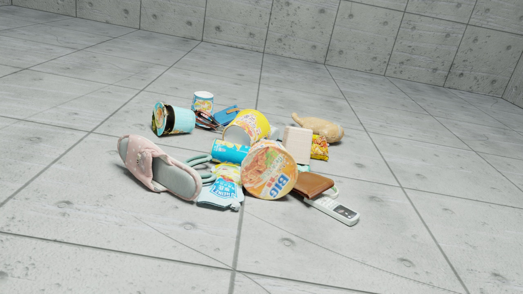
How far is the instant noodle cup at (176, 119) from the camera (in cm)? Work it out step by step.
Edges: (151, 119), (195, 119)
Real span parallel to the image plane ≈ 14.6 cm
Span in pixels = 195 - 151 = 44 px
Focal length ≈ 370 px
Depth = focal length * real span / span in pixels = 370 * 14.6 / 44 = 122.8 cm
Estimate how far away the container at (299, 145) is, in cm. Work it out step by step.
Edges: (298, 127), (298, 164)
Real span parallel to the image plane ≈ 11.8 cm
Span in pixels = 164 - 127 = 37 px
Depth = focal length * real span / span in pixels = 370 * 11.8 / 37 = 118.0 cm
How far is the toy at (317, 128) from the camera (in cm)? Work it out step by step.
Edges: (291, 115), (343, 136)
Real span parallel to the image plane ≈ 22.2 cm
Span in pixels = sqrt((343 - 291)^2 + (136 - 115)^2) = 56 px
Depth = focal length * real span / span in pixels = 370 * 22.2 / 56 = 146.7 cm
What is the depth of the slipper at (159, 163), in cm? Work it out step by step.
Edges: (117, 142), (198, 196)
Real span parallel to the image plane ≈ 24.1 cm
Span in pixels = sqrt((198 - 117)^2 + (196 - 142)^2) = 97 px
Depth = focal length * real span / span in pixels = 370 * 24.1 / 97 = 91.9 cm
